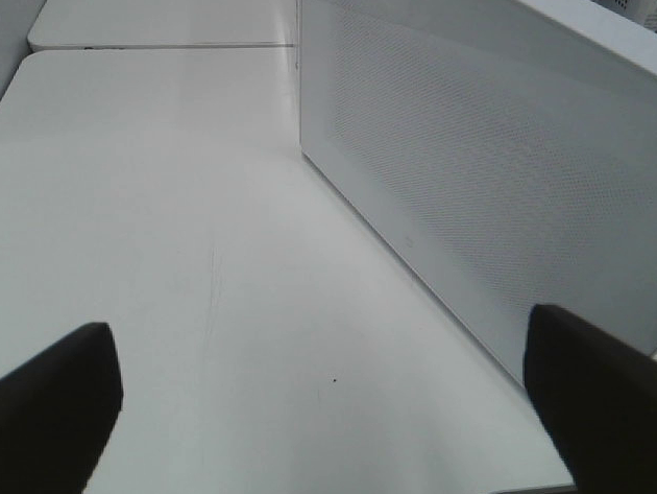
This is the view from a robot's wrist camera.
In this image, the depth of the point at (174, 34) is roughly 27.4 in.
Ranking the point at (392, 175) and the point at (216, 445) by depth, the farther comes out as the point at (392, 175).
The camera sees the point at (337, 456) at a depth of 13.8 in.
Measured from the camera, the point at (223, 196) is 19.8 in away.
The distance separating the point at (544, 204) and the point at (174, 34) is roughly 23.1 in.
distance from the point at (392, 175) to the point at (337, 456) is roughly 8.3 in
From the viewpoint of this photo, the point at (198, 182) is 20.2 in away.
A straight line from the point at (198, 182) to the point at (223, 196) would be 1.3 in long.
